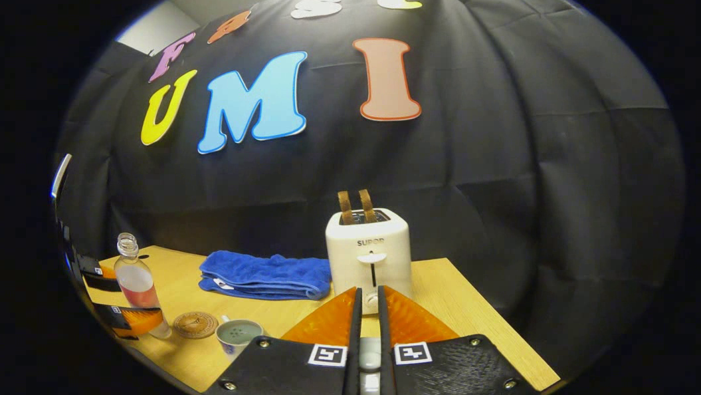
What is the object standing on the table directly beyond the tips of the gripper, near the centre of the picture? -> It is a white toaster.
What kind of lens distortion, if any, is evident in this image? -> Strong fisheye distortion with dark corners.
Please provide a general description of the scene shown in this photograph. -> The photograph is a wide-angle view past a gripper toward a light wooden table holding a white toaster with two slices of bread, a folded blue towel, a clear bottle, a cup and a round woven coaster. Behind the table hangs a black cloth decorated with large colourful letters.
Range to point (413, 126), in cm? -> 49.2
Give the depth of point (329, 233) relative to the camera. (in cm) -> 29.1
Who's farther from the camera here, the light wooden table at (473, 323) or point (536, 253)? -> point (536, 253)
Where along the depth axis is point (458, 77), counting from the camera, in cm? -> 45.5
